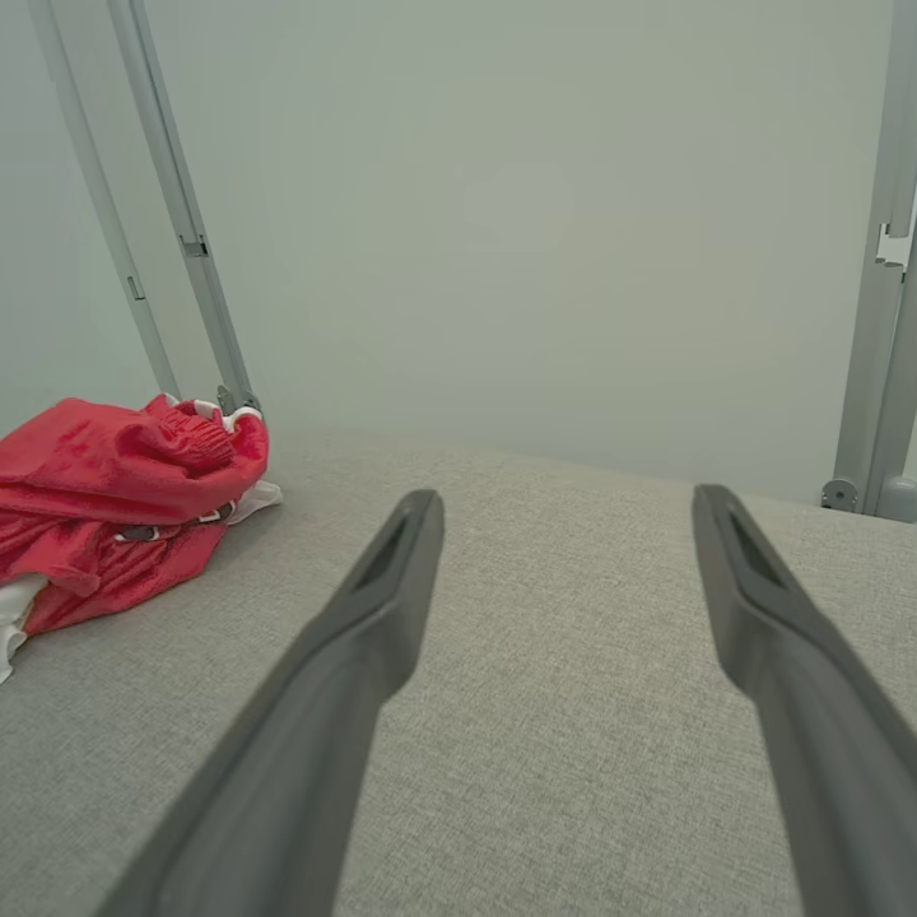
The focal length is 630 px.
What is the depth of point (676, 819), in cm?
21.7
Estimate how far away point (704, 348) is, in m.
0.69
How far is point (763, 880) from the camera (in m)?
0.20
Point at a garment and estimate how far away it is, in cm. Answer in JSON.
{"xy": [106, 469], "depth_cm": 32.8}
